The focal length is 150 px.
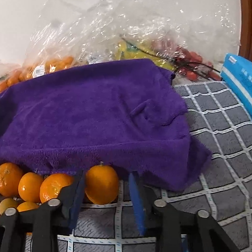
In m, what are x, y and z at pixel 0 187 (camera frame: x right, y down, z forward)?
(-0.138, 0.067, 0.108)

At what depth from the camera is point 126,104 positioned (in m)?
0.22

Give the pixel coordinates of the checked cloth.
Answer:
(237, 166)

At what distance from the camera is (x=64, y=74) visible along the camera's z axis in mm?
272

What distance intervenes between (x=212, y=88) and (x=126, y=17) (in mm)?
224

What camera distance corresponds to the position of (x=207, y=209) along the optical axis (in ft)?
0.34

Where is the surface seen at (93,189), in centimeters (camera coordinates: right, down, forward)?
(-2.5, 5.0, 10.7)

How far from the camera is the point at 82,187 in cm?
8.9

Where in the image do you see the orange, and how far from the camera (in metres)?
[102,183], 0.109 metres

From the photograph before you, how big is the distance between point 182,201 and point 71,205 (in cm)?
9.7

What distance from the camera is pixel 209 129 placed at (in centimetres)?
17.7

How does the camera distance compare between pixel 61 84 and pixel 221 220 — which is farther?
pixel 61 84

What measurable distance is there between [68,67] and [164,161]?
0.31 metres

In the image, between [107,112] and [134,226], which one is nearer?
[134,226]

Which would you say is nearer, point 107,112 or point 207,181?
point 207,181

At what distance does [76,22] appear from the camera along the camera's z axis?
29.2 centimetres

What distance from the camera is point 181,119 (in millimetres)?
146

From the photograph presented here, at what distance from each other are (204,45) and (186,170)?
0.33 metres

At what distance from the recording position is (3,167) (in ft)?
0.39
